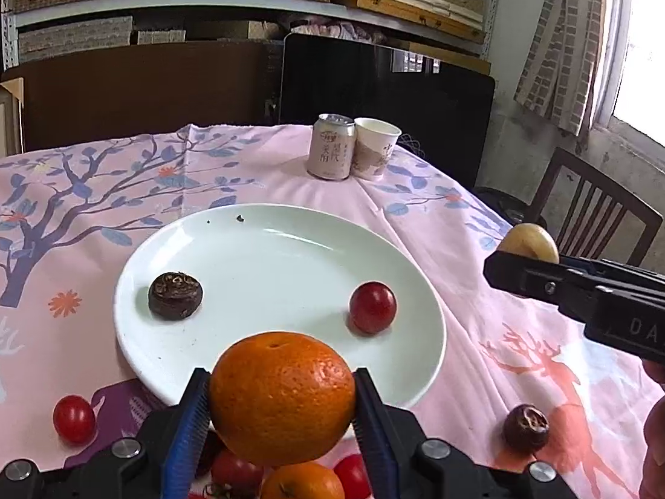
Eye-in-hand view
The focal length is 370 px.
- If the camera panned left, would the wooden chair at <593, 215>'s distance from the centre of the view grow?
- Yes
- To slide the dark brown fruit at <175, 295> until it touches the drink can at <332, 147>, which way, left or right, must the dark brown fruit at <175, 295> be pushed as seen in the image?
- Right
- If I tell you to grab whichever is farther left in the image, which do you take, the drink can at <332, 147> or the dark brown fruit at <175, 295>?
- The dark brown fruit
- Imagine walking toward the camera from a point far beyond both objects along its line of sight. Which would you reach second, the dark brown fruit at <175, 295> or the paper cup at <376, 139>?
- The dark brown fruit
- If the red fruit at <371, 307> were in the middle of the frame, which direction, left or right, would the camera turn to put the wooden chair at <593, 215> there instead?
- Right
